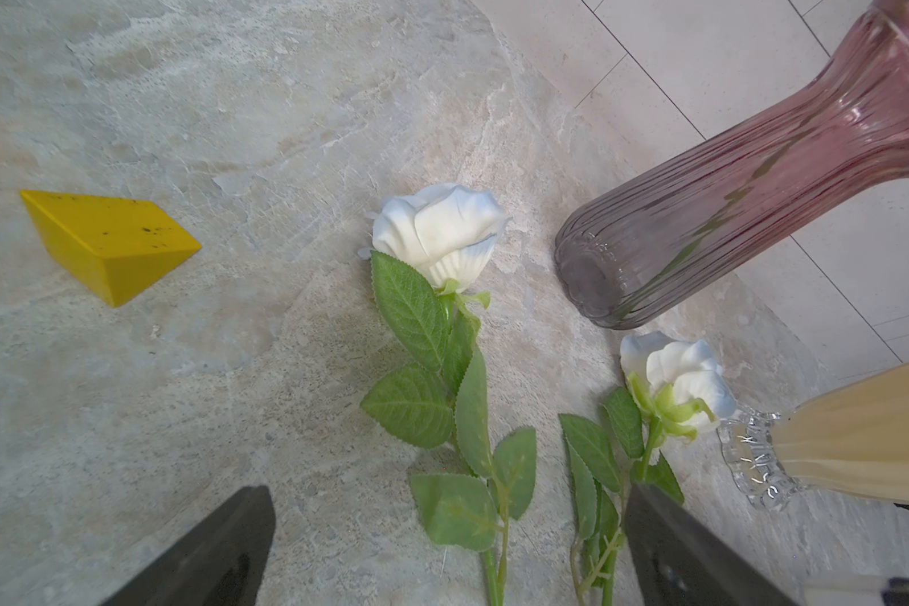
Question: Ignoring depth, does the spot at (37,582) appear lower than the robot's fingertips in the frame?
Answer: Yes.

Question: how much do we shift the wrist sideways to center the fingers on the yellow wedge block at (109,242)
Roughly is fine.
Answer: About 4 in left.

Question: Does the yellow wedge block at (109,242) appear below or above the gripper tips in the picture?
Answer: The yellow wedge block at (109,242) appears above the gripper tips in the picture.

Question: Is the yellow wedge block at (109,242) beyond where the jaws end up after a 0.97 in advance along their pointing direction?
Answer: Yes.

